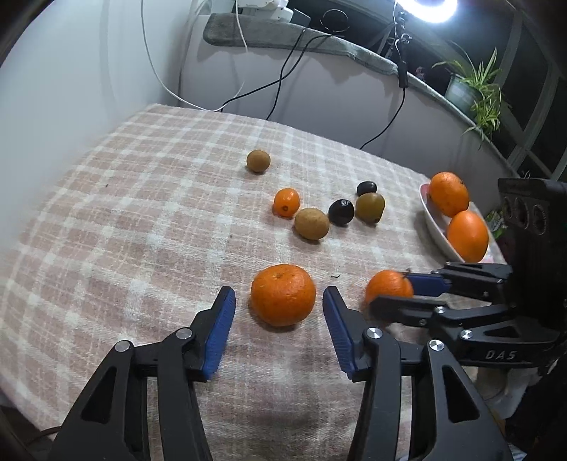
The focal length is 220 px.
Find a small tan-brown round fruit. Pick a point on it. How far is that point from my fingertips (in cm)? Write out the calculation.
Where the fingertips would meet: at (279, 292), depth: about 13.1 cm
Small tan-brown round fruit: at (312, 225), depth: about 17.4 cm
Forward = object depth - fingertip depth = 17.4 - 13.1 = 4.3 cm
Right of the fingertips: about 2.6 cm
Down from the fingertips: about -4.4 cm
Total distance = sqrt(forward^2 + right^2 + down^2) = sqrt(4.3^2 + 2.6^2 + (-4.4)^2) = 6.7 cm
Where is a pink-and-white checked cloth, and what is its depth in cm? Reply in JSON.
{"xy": [162, 216], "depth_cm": 15.9}
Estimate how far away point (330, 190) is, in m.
0.241
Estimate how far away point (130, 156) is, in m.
0.197
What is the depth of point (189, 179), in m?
0.196
